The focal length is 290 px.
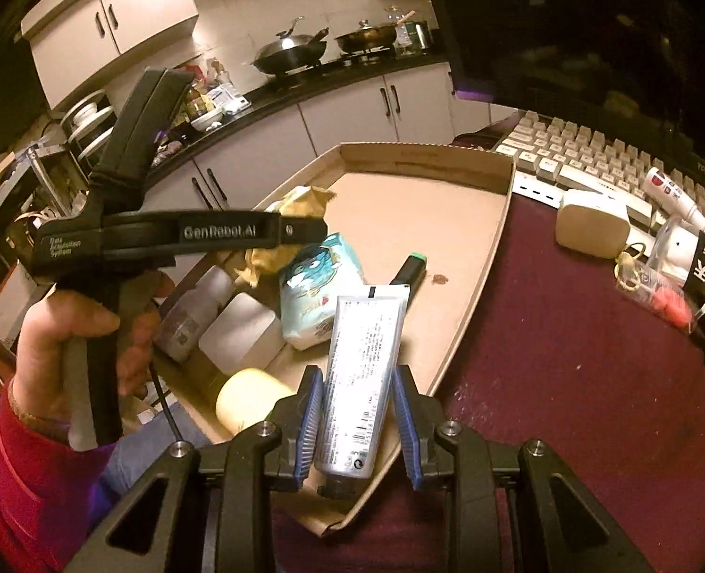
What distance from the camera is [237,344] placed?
0.538 feet

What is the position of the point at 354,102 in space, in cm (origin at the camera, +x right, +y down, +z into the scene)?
(0.3, -68.5, 92.8)

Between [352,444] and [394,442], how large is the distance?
32 mm

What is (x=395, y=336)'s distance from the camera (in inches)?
4.77

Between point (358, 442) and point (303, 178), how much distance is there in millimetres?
263

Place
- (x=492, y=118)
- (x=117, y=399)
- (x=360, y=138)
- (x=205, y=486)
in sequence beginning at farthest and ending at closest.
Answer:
(x=492, y=118)
(x=360, y=138)
(x=117, y=399)
(x=205, y=486)

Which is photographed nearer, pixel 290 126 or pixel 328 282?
pixel 328 282

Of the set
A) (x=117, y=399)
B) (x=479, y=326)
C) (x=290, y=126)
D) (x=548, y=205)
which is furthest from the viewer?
(x=290, y=126)

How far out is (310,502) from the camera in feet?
0.325

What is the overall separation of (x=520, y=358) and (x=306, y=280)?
0.444 ft

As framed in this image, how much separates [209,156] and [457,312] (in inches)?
34.54

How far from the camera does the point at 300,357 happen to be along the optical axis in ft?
0.577

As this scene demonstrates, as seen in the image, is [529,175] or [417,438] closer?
[417,438]

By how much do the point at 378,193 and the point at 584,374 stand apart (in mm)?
247

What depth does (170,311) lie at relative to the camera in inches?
7.52

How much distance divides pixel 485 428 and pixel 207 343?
0.173 m

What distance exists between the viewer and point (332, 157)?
316 mm

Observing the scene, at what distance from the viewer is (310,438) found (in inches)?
3.33

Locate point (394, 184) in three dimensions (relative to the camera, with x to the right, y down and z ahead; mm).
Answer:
(44, -109, 294)

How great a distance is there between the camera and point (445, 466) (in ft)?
0.205

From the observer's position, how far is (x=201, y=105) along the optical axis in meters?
0.817

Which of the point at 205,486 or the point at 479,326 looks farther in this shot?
the point at 479,326

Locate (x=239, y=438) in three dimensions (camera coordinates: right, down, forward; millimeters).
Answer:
(-32, 42, 69)
